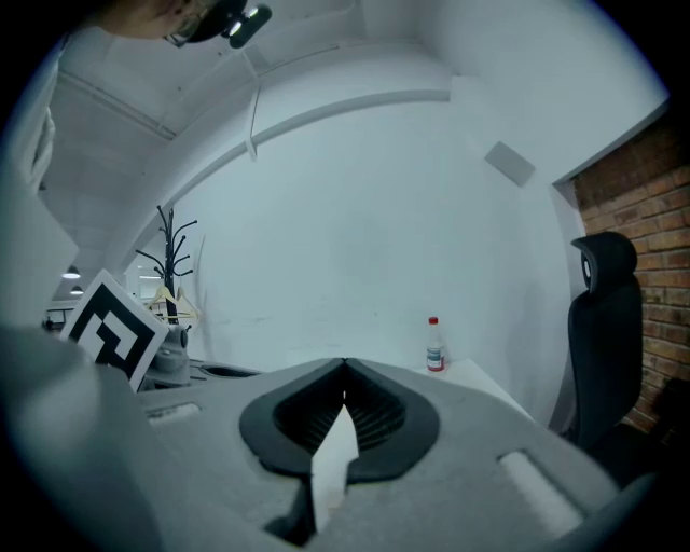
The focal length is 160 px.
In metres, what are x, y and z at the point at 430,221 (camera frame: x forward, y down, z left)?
(0.627, -0.219, -0.359)

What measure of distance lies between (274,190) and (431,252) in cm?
84.1

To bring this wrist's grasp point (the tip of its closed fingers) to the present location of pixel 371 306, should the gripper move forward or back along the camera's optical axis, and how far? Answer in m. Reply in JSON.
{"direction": "forward", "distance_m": 0.550}

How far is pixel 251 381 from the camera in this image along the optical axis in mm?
64

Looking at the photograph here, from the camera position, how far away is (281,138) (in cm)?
81.0

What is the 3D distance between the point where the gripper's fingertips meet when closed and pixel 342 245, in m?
0.614

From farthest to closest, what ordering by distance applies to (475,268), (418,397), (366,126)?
1. (366,126)
2. (475,268)
3. (418,397)

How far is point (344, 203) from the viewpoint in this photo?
0.704 meters

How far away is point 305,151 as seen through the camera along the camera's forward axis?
0.765 metres

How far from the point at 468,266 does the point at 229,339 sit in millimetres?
1292

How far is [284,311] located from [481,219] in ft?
3.279

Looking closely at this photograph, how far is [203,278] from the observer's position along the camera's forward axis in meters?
0.872

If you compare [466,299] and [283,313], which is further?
[283,313]

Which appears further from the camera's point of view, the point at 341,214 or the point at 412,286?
the point at 341,214

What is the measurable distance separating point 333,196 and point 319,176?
149mm

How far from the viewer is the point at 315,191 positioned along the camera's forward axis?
73.5cm

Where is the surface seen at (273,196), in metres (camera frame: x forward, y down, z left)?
(0.784, -0.410, 0.389)

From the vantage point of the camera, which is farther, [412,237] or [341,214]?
[341,214]

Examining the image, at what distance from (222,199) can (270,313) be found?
82.3 cm

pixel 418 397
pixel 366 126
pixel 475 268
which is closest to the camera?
pixel 418 397

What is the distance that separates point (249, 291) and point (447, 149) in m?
1.260

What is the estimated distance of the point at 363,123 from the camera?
0.712 m

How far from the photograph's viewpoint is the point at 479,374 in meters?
0.425

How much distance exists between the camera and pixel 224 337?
814mm

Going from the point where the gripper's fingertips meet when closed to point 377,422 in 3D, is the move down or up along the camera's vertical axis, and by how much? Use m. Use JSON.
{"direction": "down", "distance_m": 0.025}

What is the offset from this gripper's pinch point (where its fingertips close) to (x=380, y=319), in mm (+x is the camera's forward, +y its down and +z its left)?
(539, 138, -147)

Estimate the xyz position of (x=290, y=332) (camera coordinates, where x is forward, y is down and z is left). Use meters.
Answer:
(0.722, 0.281, 0.262)
